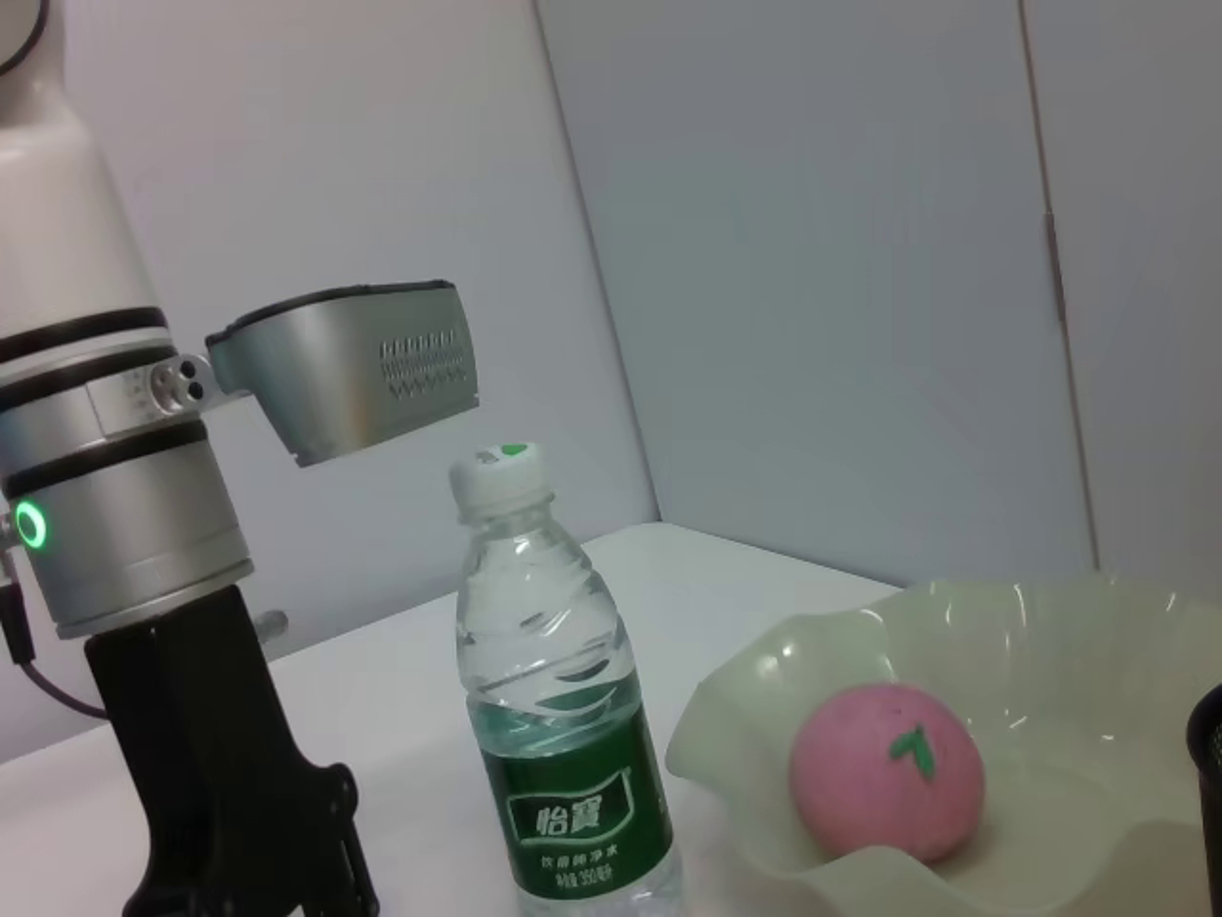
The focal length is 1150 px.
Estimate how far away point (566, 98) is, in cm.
83.4
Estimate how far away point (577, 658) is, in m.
0.385
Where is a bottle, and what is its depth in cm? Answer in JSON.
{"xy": [562, 763], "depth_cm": 38.4}
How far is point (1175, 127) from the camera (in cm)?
44.7
